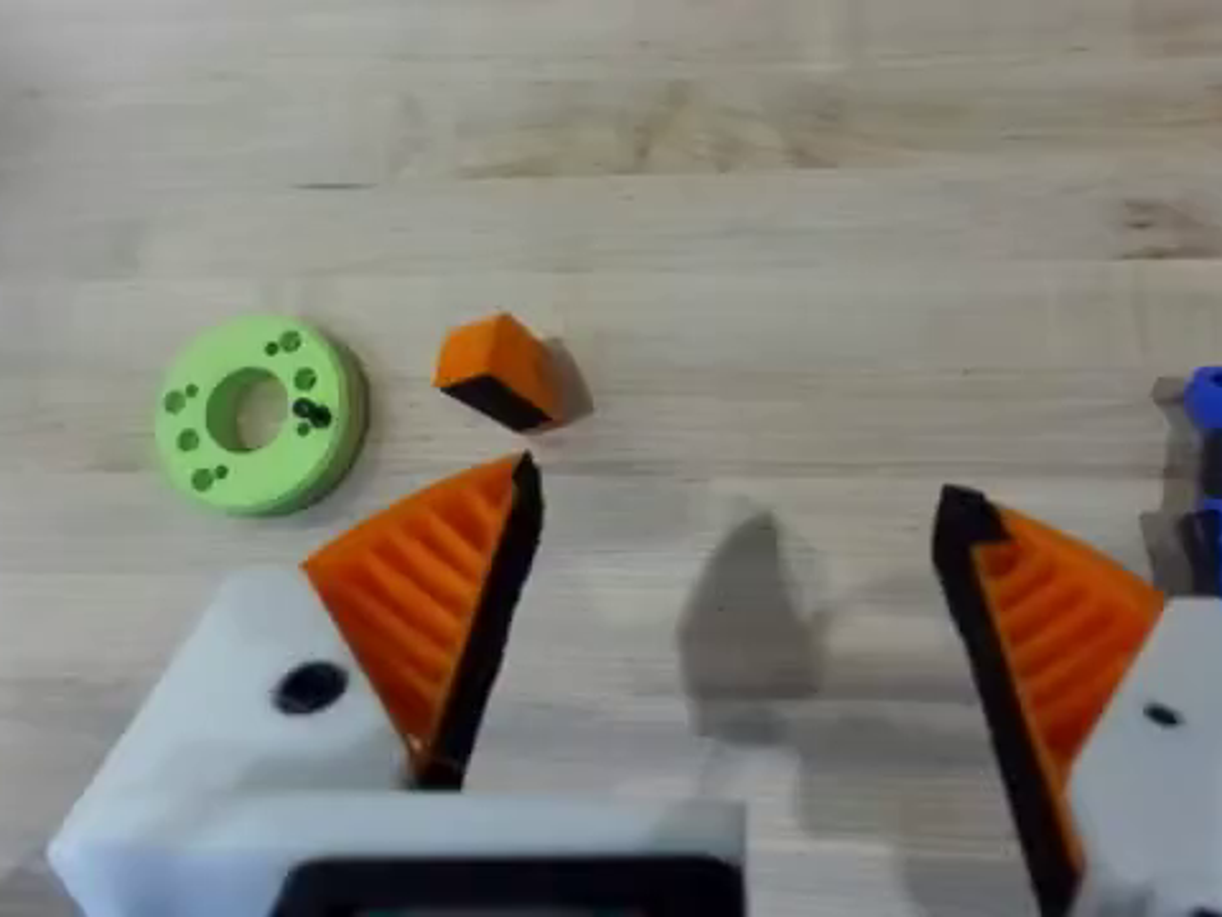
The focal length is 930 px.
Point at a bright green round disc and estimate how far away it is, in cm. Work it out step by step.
Pixel: (271, 480)
Edge pixels: (156, 415), (365, 415)
Size in pixels = 365 - 156 = 209 px
Physical size ~ 9.1 cm
Distance from the camera = focal length * physical size / size in pixels = 930 * 9.1 / 209 = 40.5 cm
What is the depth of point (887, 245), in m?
0.398
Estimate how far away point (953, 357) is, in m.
0.386
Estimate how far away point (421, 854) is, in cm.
11.0
